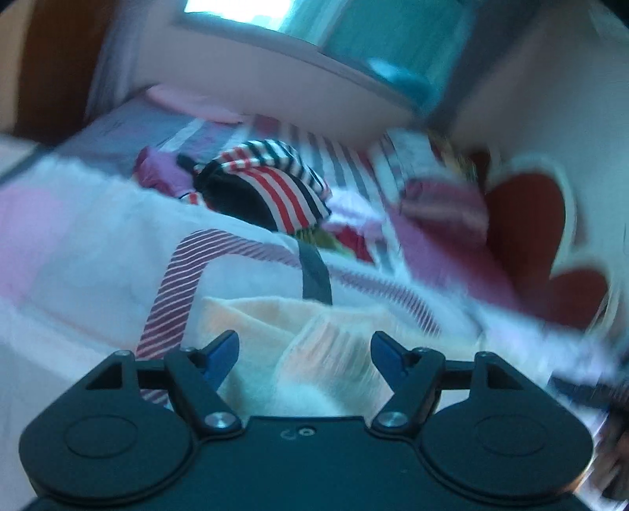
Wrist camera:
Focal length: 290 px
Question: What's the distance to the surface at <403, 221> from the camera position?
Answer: Around 1183mm

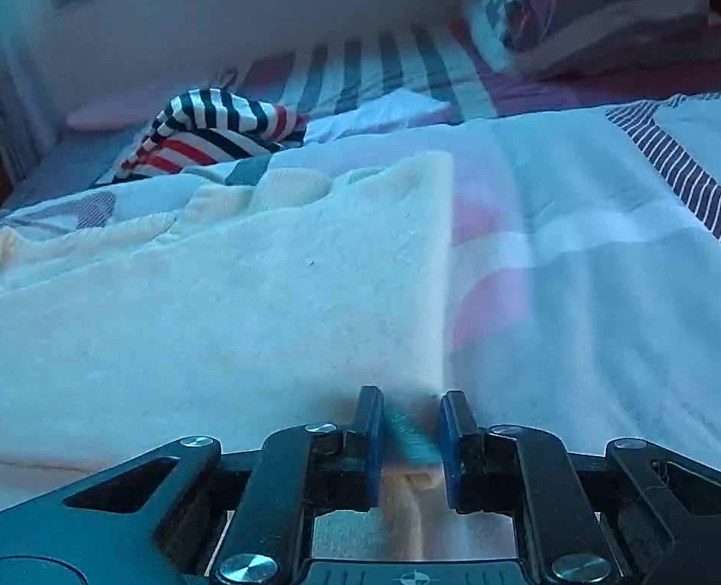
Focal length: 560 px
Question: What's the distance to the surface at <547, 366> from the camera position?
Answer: Around 170mm

